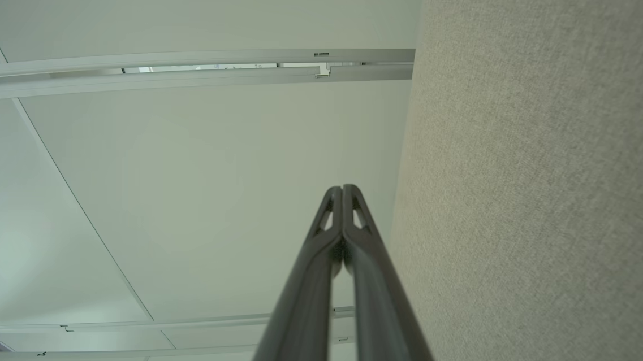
I'd like the distance from the camera to the table @ 553,195. Reply in plain English. The distance between the camera and the table @ 553,195 comes out to 14.3 centimeters.
Tell me how far into the scene the point at 349,115 sits, measured from the camera. Reply in plain English. The distance from the camera to the point at 349,115 is 73.8 centimeters.
How far is the table @ 553,195 to the point at 621,161? Reply in plain English. distance from the table @ 553,195 to the point at 621,161 is roughly 3.9 centimeters
Can you estimate how far the point at 302,73 is from the point at 509,91? Reply in plain English. A straight line from the point at 509,91 to the point at 302,73 would be 57.0 centimeters long.
